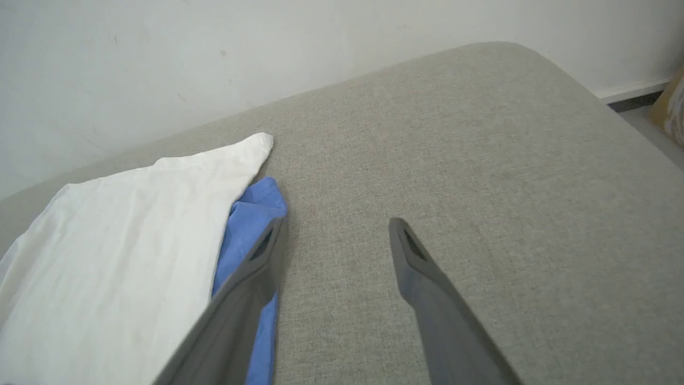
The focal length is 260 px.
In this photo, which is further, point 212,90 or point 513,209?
point 212,90

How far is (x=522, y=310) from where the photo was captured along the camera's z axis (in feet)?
0.504

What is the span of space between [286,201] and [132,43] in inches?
17.38

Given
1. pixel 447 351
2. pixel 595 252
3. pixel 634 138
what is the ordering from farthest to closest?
pixel 634 138
pixel 595 252
pixel 447 351

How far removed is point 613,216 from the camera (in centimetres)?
17.1

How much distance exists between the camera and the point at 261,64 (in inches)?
19.39

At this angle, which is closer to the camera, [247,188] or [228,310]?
[228,310]

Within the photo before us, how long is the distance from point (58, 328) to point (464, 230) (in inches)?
14.49

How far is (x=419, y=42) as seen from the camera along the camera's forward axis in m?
0.486

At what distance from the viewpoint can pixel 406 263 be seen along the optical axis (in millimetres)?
85

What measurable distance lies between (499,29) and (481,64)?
25.7cm

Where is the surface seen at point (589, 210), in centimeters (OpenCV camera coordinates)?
(17.2, 1.3, 17.7)

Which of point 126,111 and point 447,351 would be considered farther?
point 126,111

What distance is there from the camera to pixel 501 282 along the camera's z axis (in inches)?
6.50

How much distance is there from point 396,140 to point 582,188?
15.1 centimetres

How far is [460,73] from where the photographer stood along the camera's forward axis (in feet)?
1.018

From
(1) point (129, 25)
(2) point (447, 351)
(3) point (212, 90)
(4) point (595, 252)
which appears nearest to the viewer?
(2) point (447, 351)

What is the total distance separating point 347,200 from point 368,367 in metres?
0.124

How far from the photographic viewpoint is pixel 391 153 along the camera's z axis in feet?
0.832

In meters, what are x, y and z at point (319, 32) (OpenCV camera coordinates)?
(-0.038, -0.279, 0.456)

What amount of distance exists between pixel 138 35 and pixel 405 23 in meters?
0.455

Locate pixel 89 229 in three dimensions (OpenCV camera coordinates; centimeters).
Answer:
(-29.8, 4.4, 30.0)

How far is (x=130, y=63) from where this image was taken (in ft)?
1.502
